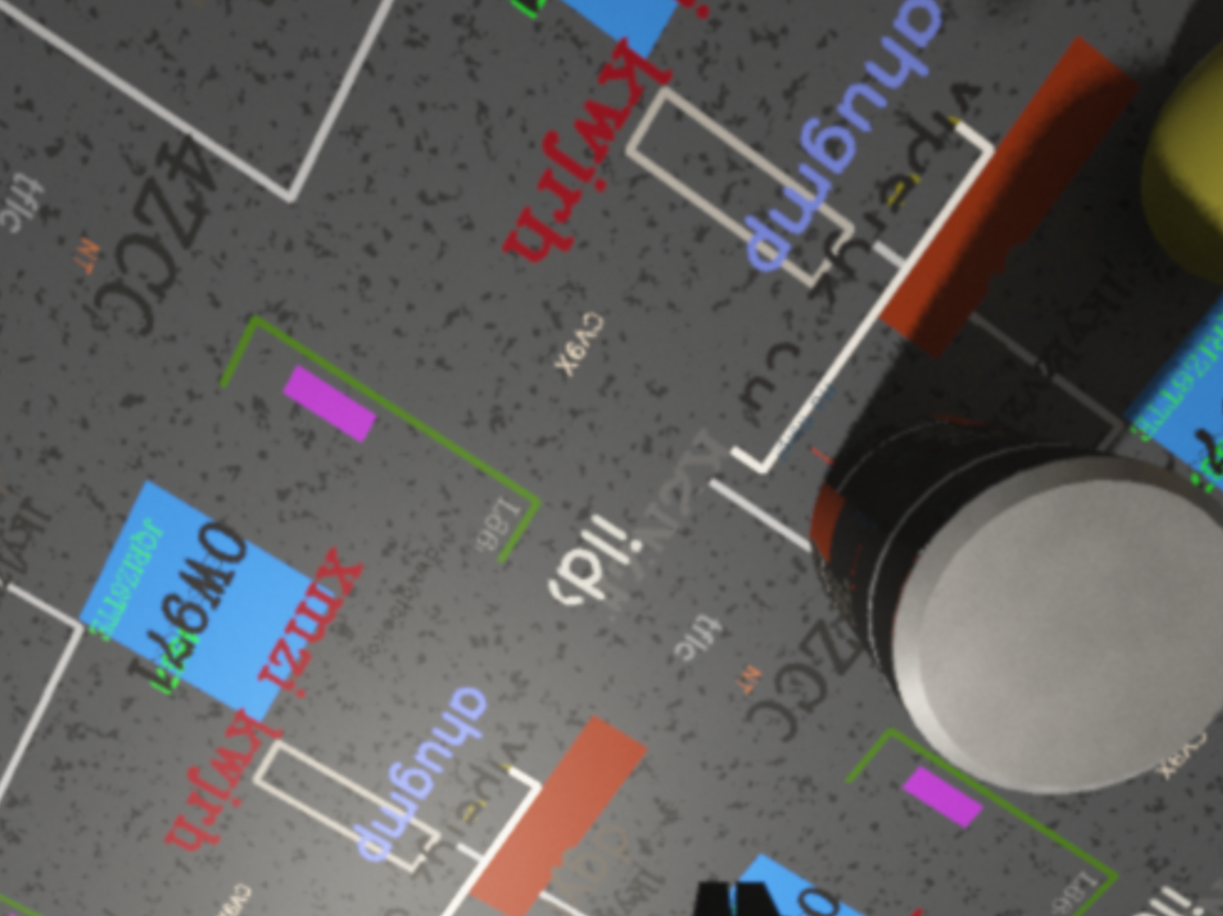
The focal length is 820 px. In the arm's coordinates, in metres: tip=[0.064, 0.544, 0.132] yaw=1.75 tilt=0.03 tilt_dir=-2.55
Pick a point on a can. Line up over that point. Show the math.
Can: at (1036, 597)
Where the gripper would land: (688, 564)
Error right in the picture: about 0.066 m
Error up in the picture: about 0.023 m, after correcting for the viewing angle (in raw pixels, the point is below the landing spot)
Picture right, in the arm's axes = (cos(yaw), sin(yaw)) = (cos(1.75), sin(1.75)) = (-0.178, 0.984)
Picture up, in the arm's axes = (-sin(yaw), cos(yaw)) = (-0.984, -0.178)
Move = error right * picture right + error up * picture up = 0.066 * (-0.178, 0.984) + 0.023 * (-0.984, -0.178) = (-0.034, 0.061) m
New position = tip + move = (0.064, 0.544) + (-0.034, 0.061) = (0.030, 0.605) m
Length of the move = sqrt((-0.034)^2 + 0.061^2) = 0.070 m
Lined up to begin with (within 0.02 m)? 0.070 >= 0.02, so no
